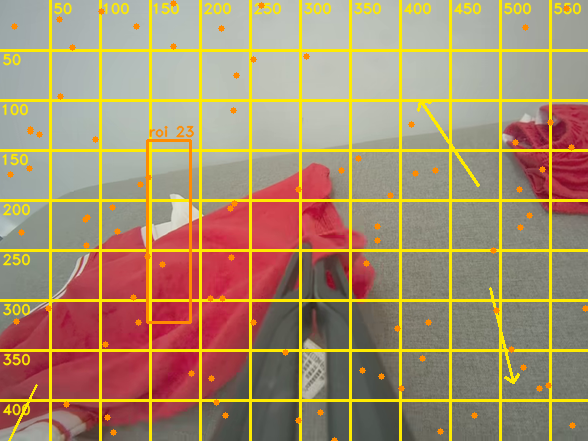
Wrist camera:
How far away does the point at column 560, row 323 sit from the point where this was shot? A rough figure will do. around 18 cm
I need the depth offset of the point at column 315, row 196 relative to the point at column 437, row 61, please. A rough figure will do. around -17 cm
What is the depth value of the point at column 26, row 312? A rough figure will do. around 36 cm
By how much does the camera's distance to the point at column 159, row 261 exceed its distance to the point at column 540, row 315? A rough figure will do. around 9 cm
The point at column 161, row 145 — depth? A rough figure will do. around 75 cm
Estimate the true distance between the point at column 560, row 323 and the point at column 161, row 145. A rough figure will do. around 79 cm
